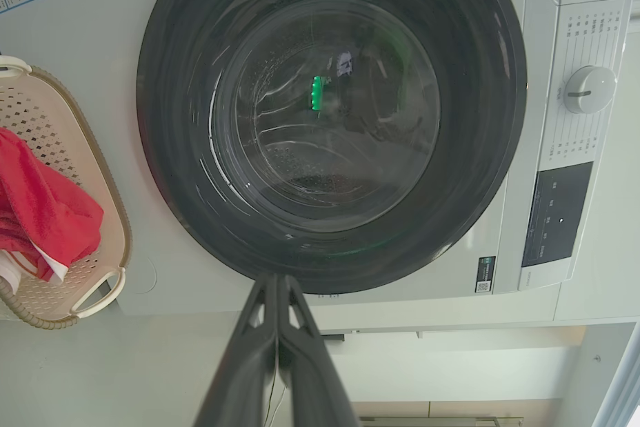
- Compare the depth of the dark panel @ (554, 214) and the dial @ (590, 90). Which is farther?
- the dark panel
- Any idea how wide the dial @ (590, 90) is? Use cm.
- 5.6cm
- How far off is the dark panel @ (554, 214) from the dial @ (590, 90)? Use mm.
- 163mm
